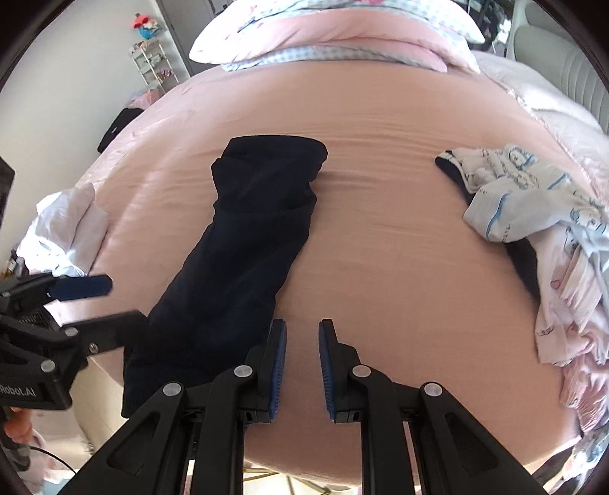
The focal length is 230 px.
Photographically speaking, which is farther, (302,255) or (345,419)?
(302,255)

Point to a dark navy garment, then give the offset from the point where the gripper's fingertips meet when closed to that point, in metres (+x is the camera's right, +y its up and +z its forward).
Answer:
[247, 236], offset (-0.042, 0.057, 0.037)

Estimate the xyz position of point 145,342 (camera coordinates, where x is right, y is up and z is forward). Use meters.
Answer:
(-0.100, -0.048, 0.119)

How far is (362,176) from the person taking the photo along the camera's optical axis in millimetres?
216

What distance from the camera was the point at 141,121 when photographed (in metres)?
0.644

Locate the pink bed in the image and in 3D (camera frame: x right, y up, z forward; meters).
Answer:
[400,248], at (0.072, 0.013, 0.170)

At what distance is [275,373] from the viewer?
0.077 meters

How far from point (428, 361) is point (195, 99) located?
83.1cm

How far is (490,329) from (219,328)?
182 millimetres

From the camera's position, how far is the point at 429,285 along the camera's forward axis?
150 mm

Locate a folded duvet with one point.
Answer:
(342, 34)

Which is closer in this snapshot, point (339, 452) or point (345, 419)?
point (345, 419)

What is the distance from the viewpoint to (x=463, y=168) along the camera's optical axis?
18.5 cm

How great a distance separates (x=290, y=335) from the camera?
154 millimetres

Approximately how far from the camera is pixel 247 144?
20.3 centimetres

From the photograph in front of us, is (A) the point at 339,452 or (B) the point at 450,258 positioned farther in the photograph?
(B) the point at 450,258

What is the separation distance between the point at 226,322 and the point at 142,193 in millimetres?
316

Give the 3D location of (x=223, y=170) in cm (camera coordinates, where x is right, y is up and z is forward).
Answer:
(-7.8, 9.1, 20.3)

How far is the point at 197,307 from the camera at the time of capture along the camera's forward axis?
139mm

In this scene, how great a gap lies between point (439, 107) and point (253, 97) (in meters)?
0.380
